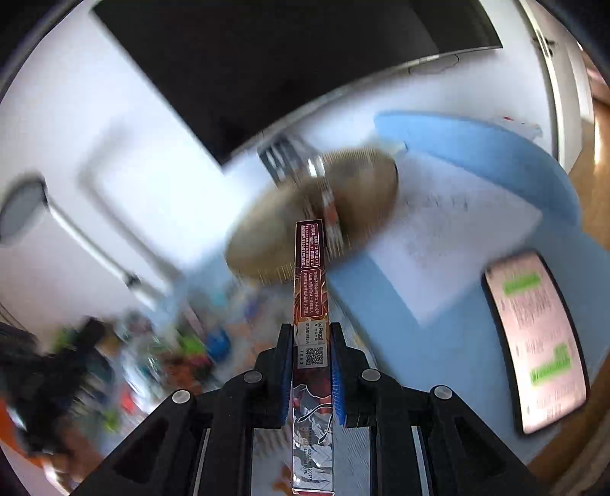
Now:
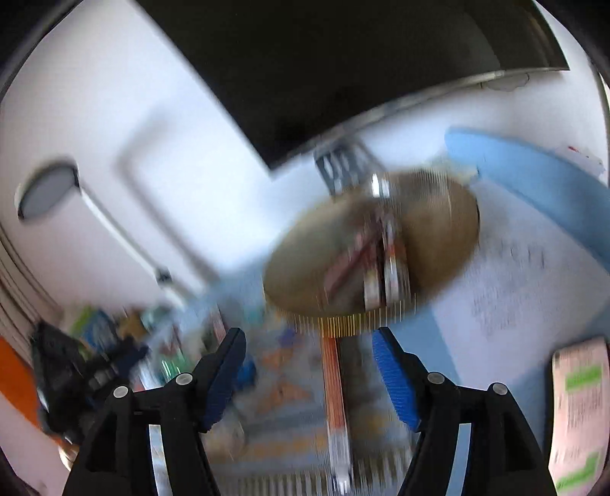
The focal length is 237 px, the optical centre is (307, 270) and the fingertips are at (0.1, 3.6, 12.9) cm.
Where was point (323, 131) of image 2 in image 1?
[265, 126]
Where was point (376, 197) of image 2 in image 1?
[314, 178]
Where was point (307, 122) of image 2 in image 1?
[251, 120]
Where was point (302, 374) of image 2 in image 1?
[271, 333]
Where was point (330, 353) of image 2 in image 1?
[293, 307]
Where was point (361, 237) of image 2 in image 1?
[305, 213]
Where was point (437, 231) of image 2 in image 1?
[365, 196]
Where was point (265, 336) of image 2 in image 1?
[233, 313]
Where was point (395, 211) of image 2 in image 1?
[330, 186]
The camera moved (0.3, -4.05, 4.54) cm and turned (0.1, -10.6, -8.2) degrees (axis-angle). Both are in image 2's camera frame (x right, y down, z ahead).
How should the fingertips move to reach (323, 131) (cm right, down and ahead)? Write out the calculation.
In image 1: (265, 126)
Lens distortion: too large to triangulate
Depth ≈ 27.3 cm
Right of the camera ≈ 2.1 cm
Down from the camera ≈ -18.4 cm
Offset = (right, down, depth) - fingertips = (2.1, -18.4, 27.3) - (0.1, 3.6, 12.9) = (2.0, -22.0, 14.4) cm
Between the fingers? no
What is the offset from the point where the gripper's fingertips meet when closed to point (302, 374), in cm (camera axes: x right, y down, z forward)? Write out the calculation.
In image 1: (271, 333)
Lens distortion: too large to triangulate
Depth ≈ 25.1 cm
Right of the camera ≈ -0.6 cm
Down from the camera ≈ 11.7 cm
Offset = (right, down, depth) - fingertips = (-0.6, 11.7, 25.1) - (0.1, 3.6, 12.9) = (-0.7, 8.1, 12.2) cm
Between the fingers? no
